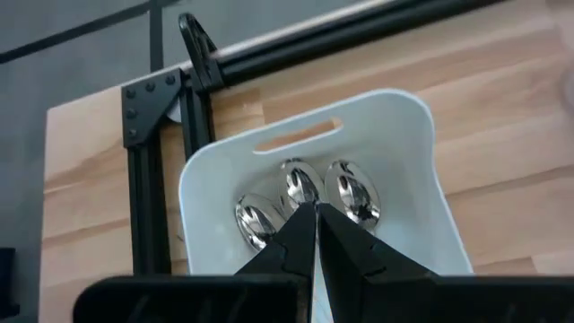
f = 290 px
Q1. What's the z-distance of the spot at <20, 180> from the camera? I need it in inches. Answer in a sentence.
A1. That's 57.1 in.

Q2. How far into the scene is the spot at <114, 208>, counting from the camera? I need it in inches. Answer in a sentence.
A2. The camera is 10.5 in from the spot at <114, 208>.

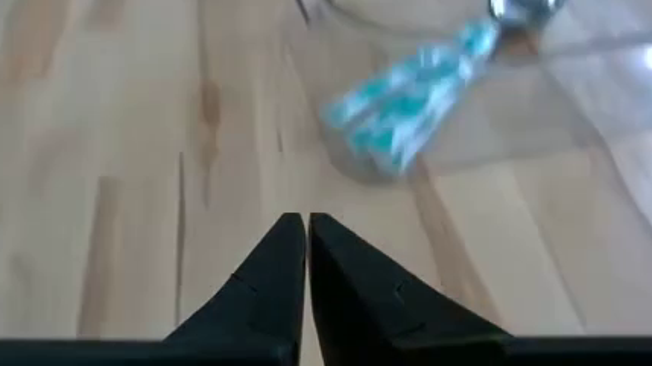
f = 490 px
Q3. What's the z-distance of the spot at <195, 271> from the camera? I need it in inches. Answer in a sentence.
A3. That's 9.1 in.

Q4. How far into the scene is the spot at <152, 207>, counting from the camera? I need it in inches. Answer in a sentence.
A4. The camera is 9.8 in from the spot at <152, 207>.

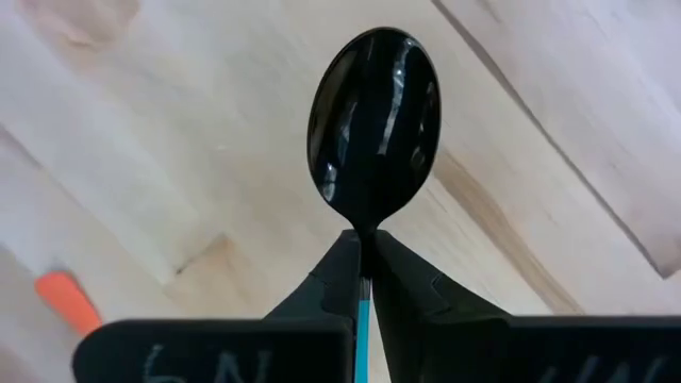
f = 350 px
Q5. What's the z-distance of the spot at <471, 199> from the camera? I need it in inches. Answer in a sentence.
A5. That's 5.8 in.

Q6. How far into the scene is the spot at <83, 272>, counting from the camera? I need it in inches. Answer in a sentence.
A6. The camera is 6.6 in from the spot at <83, 272>.

